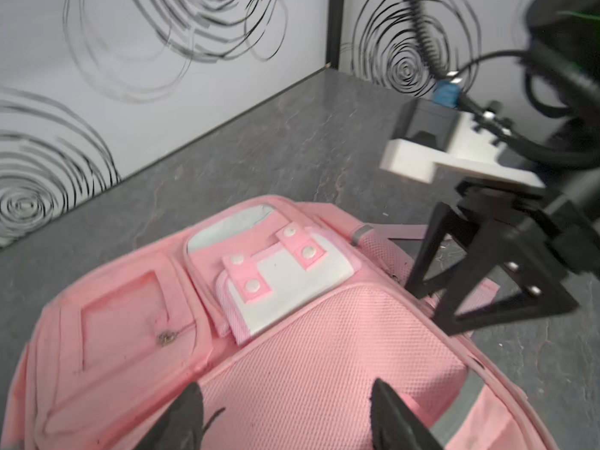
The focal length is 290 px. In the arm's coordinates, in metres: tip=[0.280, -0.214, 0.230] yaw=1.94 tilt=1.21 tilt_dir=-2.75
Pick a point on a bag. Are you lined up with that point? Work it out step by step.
Bag: at (264, 305)
Where the gripper would land if lowered straight down: (294, 444)
Offset right in the picture: about -0.024 m
Offset up in the picture: about 0.091 m
Picture right, in the arm's axes = (cos(yaw), sin(yaw)) = (cos(1.94), sin(1.94)) = (-0.361, 0.933)
Picture up, in the arm's axes = (-sin(yaw), cos(yaw)) = (-0.933, -0.361)
Move = offset right * picture right + offset up * picture up = -0.024 * (-0.361, 0.933) + 0.091 * (-0.933, -0.361) = (-0.076, -0.055) m
New position = tip + move = (0.280, -0.214) + (-0.076, -0.055) = (0.204, -0.269) m
Length of the move = sqrt((-0.076)^2 + (-0.055)^2) = 0.094 m
Lined up (within 0.02 m)? 0.094 >= 0.02, so no
